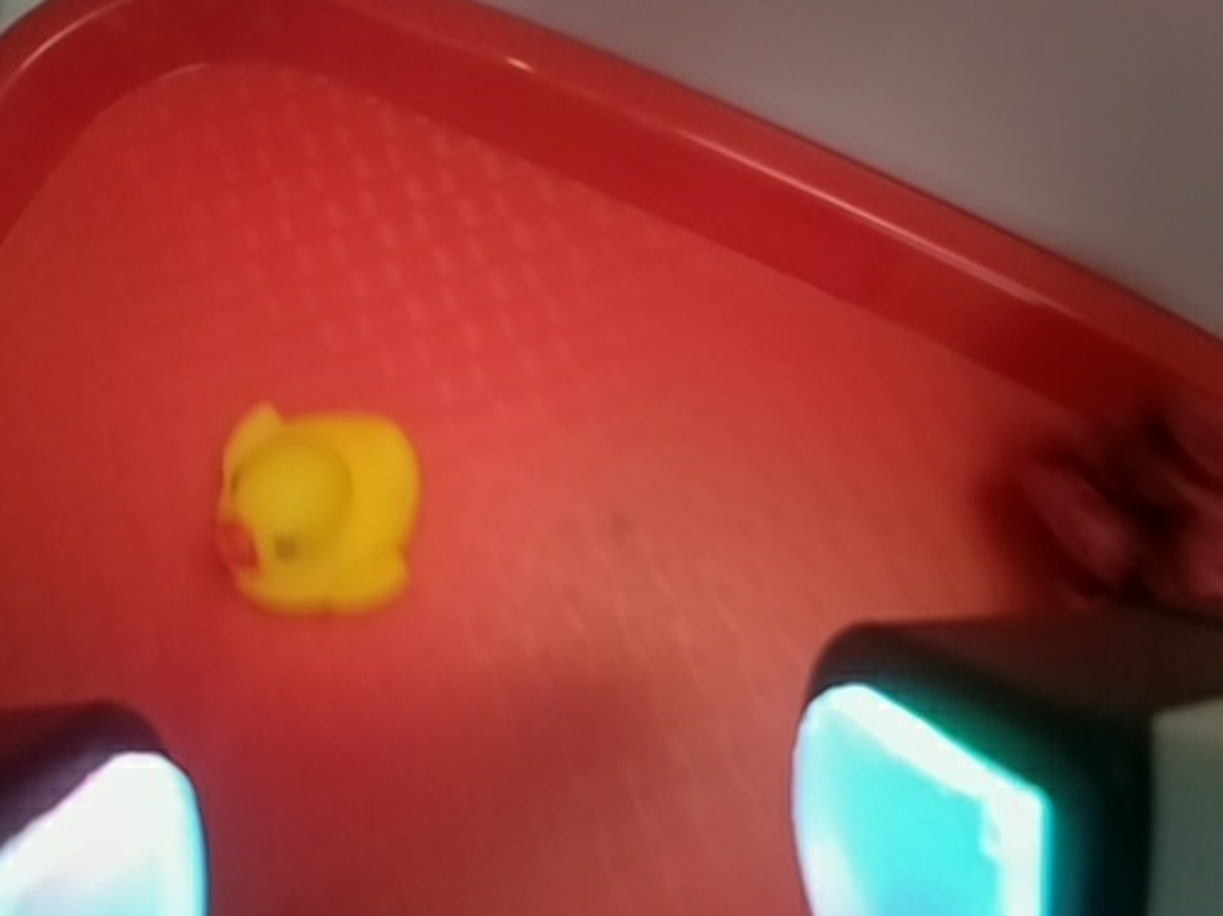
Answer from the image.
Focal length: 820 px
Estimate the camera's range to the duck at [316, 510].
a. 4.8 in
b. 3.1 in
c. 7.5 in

a

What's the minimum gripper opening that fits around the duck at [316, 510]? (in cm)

2.9 cm

